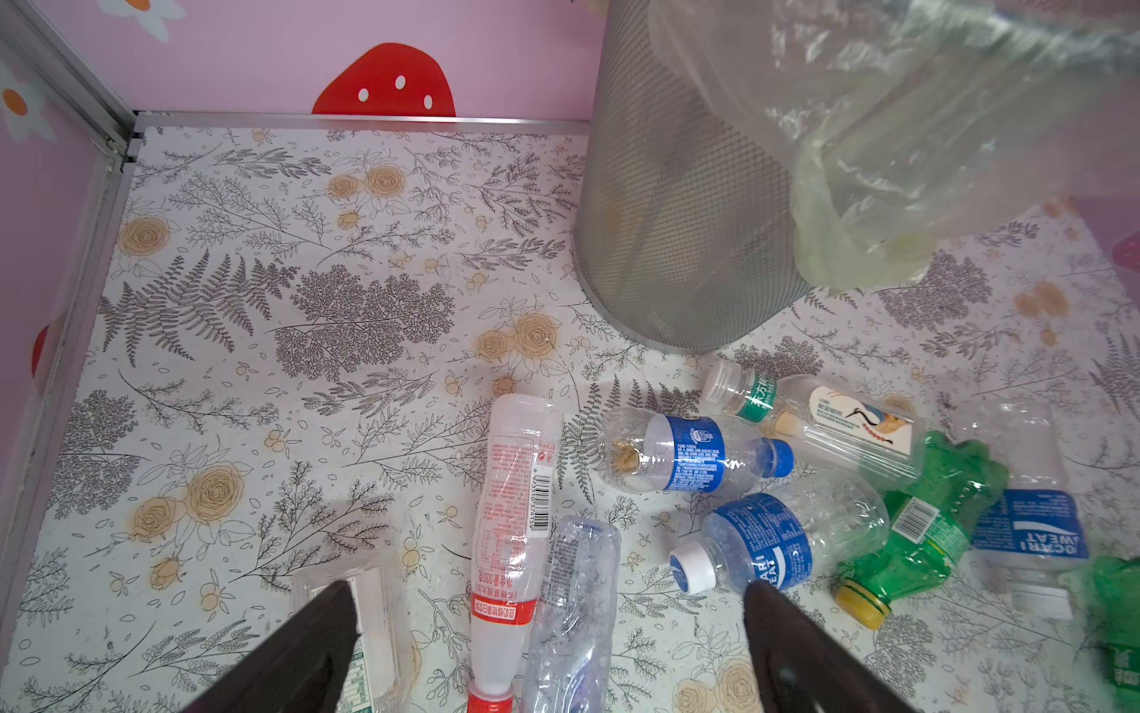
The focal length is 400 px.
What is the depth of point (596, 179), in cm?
29.8
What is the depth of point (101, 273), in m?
0.352
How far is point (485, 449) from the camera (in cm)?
33.9
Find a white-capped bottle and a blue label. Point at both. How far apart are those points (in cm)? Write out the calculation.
White-capped bottle: at (841, 429), depth ≈ 31.5 cm
Blue label: at (762, 518), depth ≈ 28.9 cm
Offset in the image plane ≈ 9.5 cm
Depth offset = 31.5 - 28.9 = 2.6 cm
Total distance = √(offset in the image plane² + depth offset²) = √(9.5² + 2.6²) = 9.8 cm
